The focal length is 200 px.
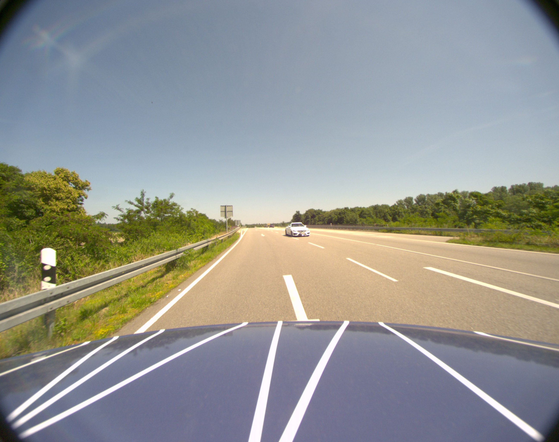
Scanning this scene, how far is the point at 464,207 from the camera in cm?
2499

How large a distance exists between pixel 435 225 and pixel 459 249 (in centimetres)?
1517

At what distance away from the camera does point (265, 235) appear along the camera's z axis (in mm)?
23699

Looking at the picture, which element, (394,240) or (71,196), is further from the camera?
(71,196)

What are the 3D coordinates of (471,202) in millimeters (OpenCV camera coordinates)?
(23187, -2451, 23884)

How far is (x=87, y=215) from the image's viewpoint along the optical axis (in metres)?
22.9

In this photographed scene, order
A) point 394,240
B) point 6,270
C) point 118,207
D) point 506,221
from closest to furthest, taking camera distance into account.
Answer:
point 6,270 < point 394,240 < point 118,207 < point 506,221

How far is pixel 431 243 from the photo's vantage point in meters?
12.5

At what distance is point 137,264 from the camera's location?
7756mm

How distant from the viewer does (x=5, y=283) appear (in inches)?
203

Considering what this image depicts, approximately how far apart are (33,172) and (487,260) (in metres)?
43.6

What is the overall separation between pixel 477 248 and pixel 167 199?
26215 mm

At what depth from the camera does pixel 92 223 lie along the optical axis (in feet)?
28.4

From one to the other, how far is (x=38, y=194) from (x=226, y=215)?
63.7 ft

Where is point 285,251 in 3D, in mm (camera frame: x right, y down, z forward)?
(256, 1586, 11048)

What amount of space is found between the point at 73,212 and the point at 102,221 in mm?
21523

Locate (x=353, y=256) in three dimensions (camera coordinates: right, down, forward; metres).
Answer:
(3.19, 1.47, 8.58)

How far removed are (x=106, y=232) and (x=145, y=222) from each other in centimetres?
1528

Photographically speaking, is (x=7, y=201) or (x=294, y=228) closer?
(x=7, y=201)

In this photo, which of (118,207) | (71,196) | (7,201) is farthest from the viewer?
(71,196)

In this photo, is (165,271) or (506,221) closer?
(165,271)

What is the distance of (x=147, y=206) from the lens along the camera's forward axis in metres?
19.4

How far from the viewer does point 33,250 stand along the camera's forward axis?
5865mm
